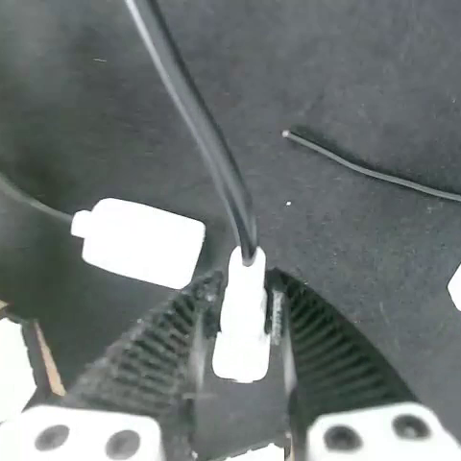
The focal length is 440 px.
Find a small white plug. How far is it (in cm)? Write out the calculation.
Position in the image: (240, 360)
Edges: (238, 381), (250, 266)
Span in pixels = sqrt((250 - 238)^2 + (381 - 266)^2) = 116 px
True span ≈ 3.4 cm
Distance from the camera = focal length * true span / span in pixels = 440 * 3.4 / 116 = 12.9 cm
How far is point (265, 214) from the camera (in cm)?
20.8
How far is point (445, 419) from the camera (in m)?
0.261
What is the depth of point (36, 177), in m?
0.204
